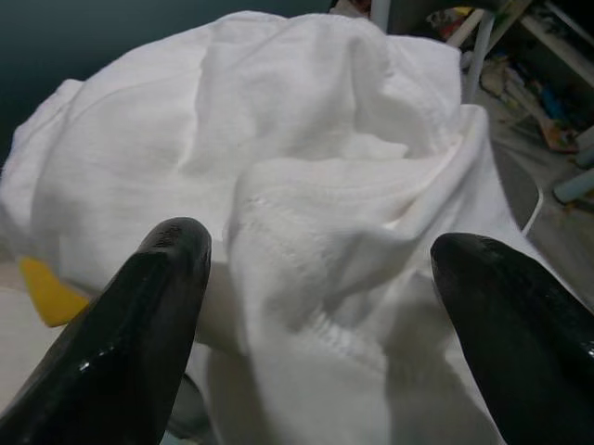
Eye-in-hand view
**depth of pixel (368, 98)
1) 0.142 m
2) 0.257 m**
1)

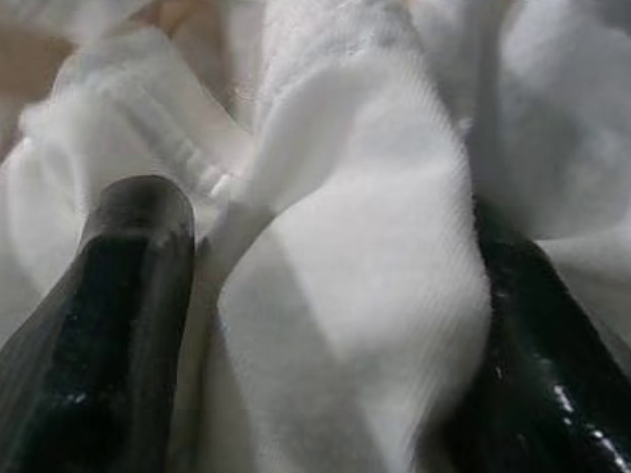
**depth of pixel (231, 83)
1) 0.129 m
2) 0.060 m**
1)

